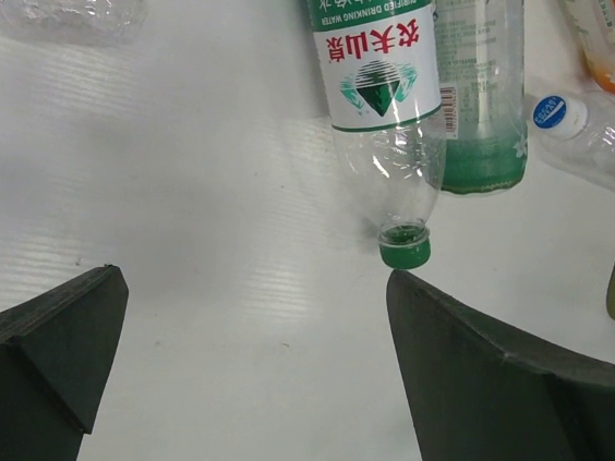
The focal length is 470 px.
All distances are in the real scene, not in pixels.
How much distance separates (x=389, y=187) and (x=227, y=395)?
17.3 centimetres

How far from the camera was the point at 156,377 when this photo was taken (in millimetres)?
283

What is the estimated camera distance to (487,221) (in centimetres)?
40.7

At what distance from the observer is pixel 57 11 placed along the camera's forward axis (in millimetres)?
203

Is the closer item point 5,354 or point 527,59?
point 5,354

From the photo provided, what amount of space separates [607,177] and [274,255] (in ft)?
0.97

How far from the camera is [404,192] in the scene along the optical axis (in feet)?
0.92

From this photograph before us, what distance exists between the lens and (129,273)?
0.26 meters

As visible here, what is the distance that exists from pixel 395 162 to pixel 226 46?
0.364 ft

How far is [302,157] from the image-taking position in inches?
11.57

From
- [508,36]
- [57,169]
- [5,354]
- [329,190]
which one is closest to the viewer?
[5,354]

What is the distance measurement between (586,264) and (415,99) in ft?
1.21

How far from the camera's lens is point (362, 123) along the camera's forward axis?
0.828ft

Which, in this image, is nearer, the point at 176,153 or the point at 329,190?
the point at 176,153

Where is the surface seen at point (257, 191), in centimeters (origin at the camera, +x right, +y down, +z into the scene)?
(-3.0, -2.4, 28.4)

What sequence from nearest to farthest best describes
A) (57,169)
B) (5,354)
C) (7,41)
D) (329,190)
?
(5,354) < (7,41) < (57,169) < (329,190)

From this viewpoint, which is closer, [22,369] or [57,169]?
[22,369]

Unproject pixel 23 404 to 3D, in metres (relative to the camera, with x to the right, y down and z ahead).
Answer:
(-0.055, 0.034, 0.087)

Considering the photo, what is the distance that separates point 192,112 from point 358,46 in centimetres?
9.2

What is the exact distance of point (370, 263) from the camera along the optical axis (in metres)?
0.35

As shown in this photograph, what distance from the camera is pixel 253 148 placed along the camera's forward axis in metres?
0.27

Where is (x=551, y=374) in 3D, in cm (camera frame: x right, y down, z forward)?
(3.5, 2.1, 7.1)

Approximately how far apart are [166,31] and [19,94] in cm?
7.6
